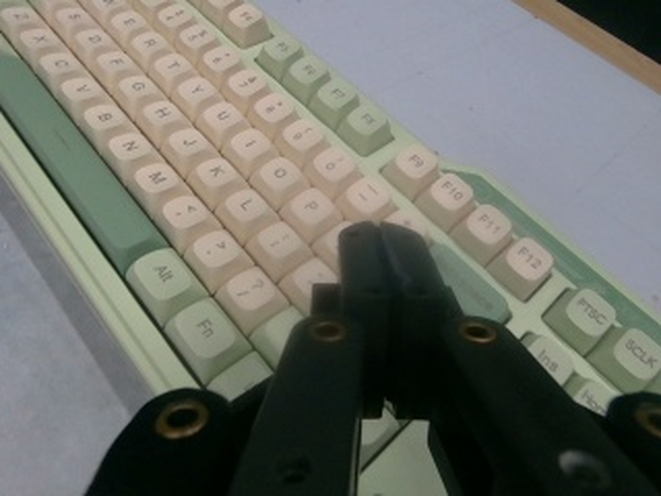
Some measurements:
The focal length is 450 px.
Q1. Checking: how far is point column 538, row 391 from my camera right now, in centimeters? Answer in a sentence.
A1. The camera is separated from point column 538, row 391 by 5.9cm.

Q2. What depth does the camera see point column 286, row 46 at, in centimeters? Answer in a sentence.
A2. In camera coordinates, point column 286, row 46 has a depth of 20.6cm.

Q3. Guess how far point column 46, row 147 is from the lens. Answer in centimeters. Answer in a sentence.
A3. Point column 46, row 147 is at a depth of 16.4cm.

